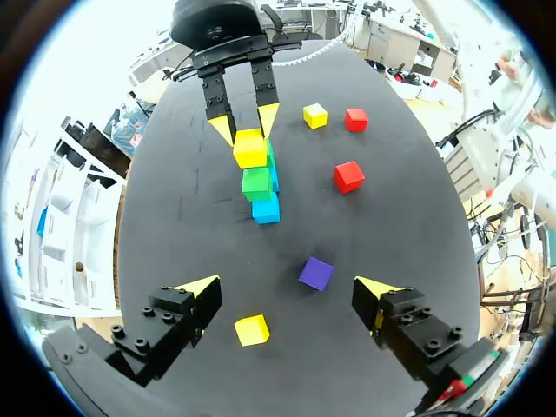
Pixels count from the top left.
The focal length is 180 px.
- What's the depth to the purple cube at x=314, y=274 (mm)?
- 190 mm
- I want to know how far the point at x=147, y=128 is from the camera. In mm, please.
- 369 mm
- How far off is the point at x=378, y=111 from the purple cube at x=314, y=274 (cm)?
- 33.8 cm
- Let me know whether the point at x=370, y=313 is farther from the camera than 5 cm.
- yes
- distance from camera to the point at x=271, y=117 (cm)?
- 16.3 cm
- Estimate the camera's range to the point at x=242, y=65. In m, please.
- 0.418 m
